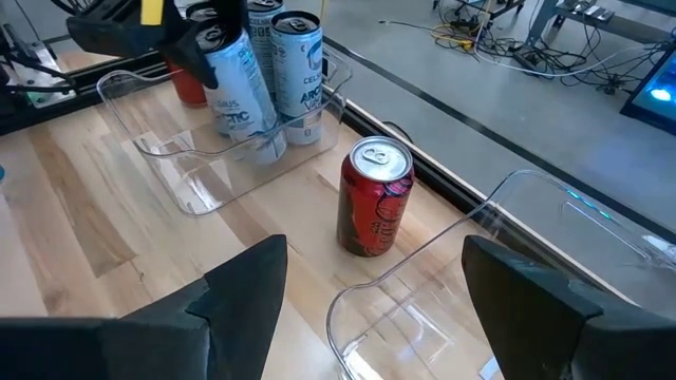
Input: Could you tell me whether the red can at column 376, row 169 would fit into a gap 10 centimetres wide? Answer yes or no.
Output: yes
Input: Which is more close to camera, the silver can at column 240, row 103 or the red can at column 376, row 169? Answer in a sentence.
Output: Between the silver can at column 240, row 103 and the red can at column 376, row 169, the one that comes first in depth is the red can.
